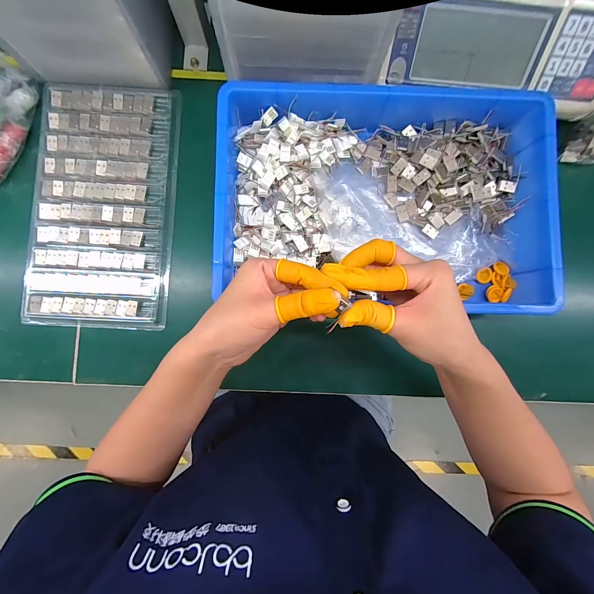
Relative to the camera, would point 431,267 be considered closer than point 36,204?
Yes

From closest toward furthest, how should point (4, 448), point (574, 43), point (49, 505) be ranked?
point (49, 505)
point (574, 43)
point (4, 448)

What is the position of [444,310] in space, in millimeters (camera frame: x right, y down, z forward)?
(106, 10, 201)

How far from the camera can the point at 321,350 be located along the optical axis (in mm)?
344

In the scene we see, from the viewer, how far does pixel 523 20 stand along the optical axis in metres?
0.300

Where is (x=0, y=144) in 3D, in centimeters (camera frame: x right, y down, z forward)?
(-34.8, -17.9, 32.8)

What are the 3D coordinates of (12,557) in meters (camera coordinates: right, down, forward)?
(-0.198, 0.181, 0.195)

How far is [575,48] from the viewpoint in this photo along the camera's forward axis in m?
0.308

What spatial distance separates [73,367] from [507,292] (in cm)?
53.3

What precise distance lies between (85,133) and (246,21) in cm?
23.4

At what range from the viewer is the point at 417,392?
33.5 centimetres

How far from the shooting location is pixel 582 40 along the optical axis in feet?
0.996

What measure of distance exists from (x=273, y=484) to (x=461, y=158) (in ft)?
1.307

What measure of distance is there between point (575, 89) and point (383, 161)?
236mm

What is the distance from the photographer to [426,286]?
199 mm

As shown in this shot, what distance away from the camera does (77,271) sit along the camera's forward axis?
1.097 feet

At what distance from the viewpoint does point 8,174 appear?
343 millimetres

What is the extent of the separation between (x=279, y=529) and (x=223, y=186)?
0.974ft

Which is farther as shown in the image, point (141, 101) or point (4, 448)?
point (4, 448)

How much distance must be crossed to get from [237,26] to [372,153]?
7.43 inches

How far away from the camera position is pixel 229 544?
0.578ft

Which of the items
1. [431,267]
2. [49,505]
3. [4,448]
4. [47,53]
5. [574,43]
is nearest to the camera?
[431,267]

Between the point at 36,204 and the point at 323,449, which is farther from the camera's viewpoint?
the point at 36,204
